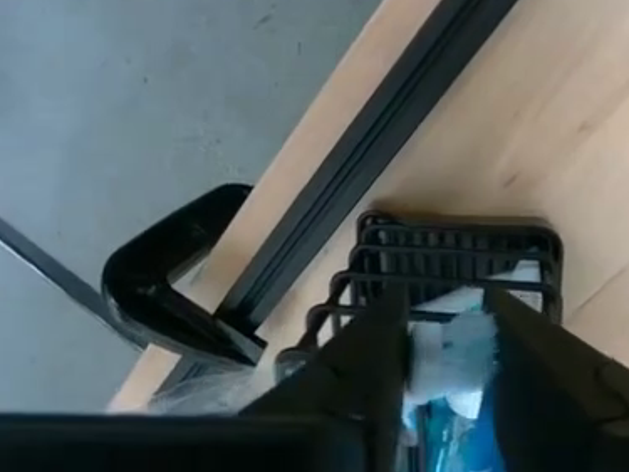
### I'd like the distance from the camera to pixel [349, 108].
Pixel [349, 108] appears at a camera distance of 20.4 centimetres.

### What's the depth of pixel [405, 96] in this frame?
Looking through the camera, pixel [405, 96] is about 19.0 centimetres away.

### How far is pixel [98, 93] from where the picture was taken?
The z-distance from the camera to pixel [98, 93] is 125.1 centimetres.

